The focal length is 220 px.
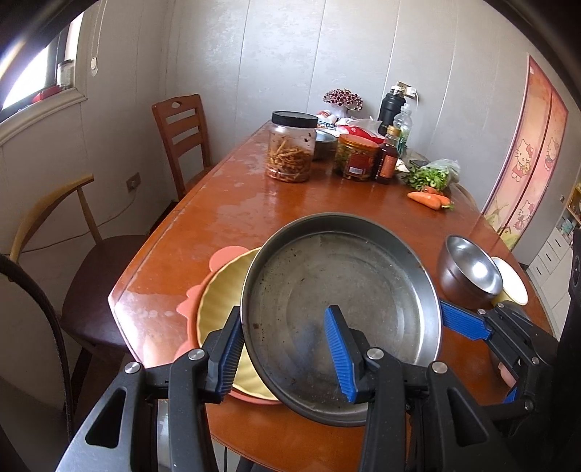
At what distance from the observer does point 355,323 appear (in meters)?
0.14

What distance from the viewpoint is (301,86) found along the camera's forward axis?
0.95m

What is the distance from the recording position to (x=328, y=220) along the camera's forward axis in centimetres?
16.1

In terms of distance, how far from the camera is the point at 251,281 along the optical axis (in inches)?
5.03

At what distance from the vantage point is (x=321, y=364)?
0.12 m

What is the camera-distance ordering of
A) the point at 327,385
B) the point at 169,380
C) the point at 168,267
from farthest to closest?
the point at 168,267
the point at 327,385
the point at 169,380

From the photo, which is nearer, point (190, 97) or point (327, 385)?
point (327, 385)

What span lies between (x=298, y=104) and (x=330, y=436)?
4.295 ft

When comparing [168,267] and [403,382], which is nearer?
[403,382]

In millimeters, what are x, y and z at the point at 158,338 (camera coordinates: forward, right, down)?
(178, -125, 82)

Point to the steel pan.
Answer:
(341, 301)

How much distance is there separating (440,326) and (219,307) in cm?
18.7

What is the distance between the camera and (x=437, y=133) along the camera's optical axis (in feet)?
3.31

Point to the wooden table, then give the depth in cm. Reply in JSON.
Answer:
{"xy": [232, 218], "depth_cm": 33.2}

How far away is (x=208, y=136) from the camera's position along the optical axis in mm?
1167

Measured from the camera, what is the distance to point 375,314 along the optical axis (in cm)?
14.6

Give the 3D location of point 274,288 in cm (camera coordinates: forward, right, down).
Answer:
(14.1, -0.9, 2.2)

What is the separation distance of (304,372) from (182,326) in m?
0.14

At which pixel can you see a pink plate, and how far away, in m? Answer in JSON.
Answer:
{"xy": [227, 254], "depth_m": 0.235}

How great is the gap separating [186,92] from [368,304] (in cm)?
143.1
